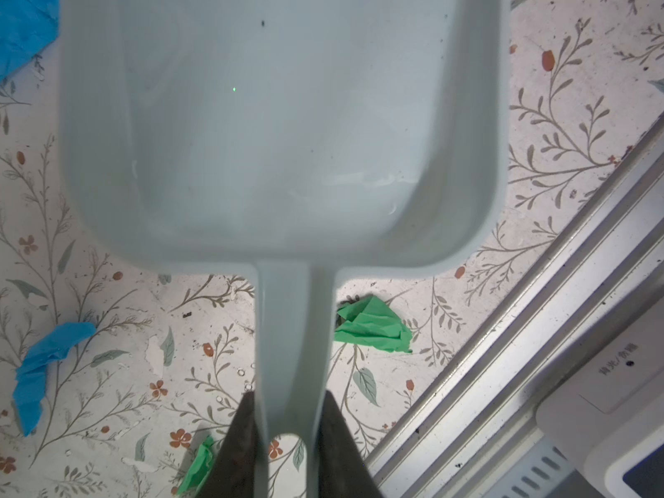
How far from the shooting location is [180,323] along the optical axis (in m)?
0.197

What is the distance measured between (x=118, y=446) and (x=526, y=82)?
39.2cm

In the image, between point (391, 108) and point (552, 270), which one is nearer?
point (391, 108)

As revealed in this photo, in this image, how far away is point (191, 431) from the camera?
0.708 feet

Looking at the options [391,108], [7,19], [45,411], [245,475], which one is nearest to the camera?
[245,475]

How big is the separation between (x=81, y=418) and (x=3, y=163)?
7.72 inches

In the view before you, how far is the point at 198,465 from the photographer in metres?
0.210

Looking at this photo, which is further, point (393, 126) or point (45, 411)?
point (45, 411)

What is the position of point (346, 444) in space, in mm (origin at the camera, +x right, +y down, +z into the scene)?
(3, 45, 71)

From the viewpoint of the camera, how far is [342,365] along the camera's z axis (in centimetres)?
21.8

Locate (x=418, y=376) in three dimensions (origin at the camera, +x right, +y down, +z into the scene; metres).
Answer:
(0.063, 0.091, 0.227)

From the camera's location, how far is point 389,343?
19.7 cm

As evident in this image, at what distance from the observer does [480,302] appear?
0.723 feet

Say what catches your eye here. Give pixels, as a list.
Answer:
- pale blue dustpan (278, 129)

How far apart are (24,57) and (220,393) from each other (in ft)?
0.827

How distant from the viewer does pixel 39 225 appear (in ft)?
0.559

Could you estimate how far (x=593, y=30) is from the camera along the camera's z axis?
0.191 meters

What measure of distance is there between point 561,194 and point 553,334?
0.095 metres
